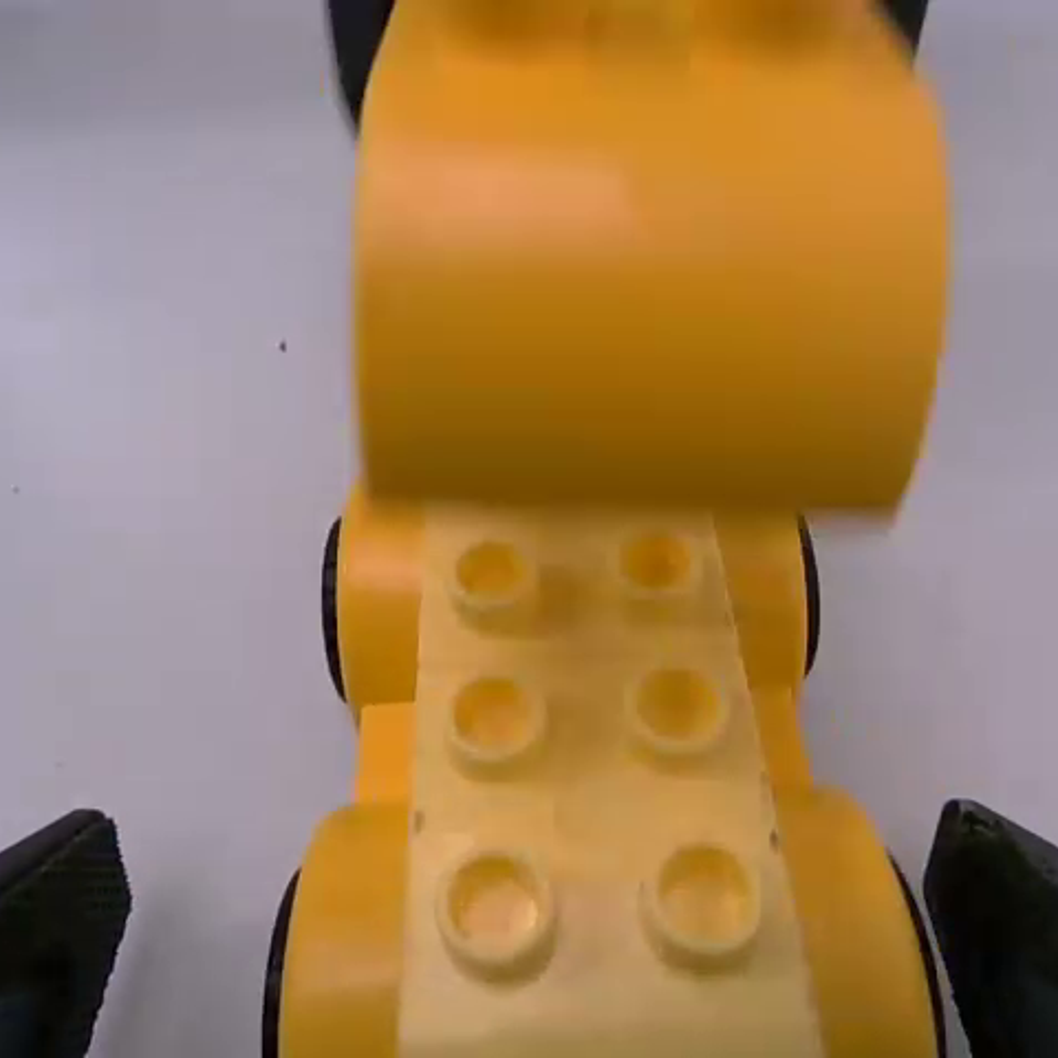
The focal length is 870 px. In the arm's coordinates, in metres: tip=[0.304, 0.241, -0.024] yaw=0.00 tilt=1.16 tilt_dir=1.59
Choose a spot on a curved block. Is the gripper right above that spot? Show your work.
Curved block: pixel (646, 309)
Where the gripper would land: (522, 856)
Error right in the image ≈ 0.009 m
Error up in the image ≈ 0.005 m
Image right, in the arm's axes = (cos(yaw), sin(yaw)) = (cos(0.00), sin(0.00)) = (1.000, 0.000)
Image up, in the arm's axes = (-sin(yaw), cos(yaw)) = (0.000, 1.000)
Move = error right * image right + error up * image up = 0.009 * (1.000, 0.000) + 0.005 * (0.000, 1.000) = (0.009, 0.005) m
New position = tip + move = (0.304, 0.241) + (0.009, 0.005) = (0.313, 0.246) m
Length of the move = sqrt(0.009^2 + 0.005^2) = 0.010 m
Lined up (within 0.02 m)? 0.010 < 0.02, so yes
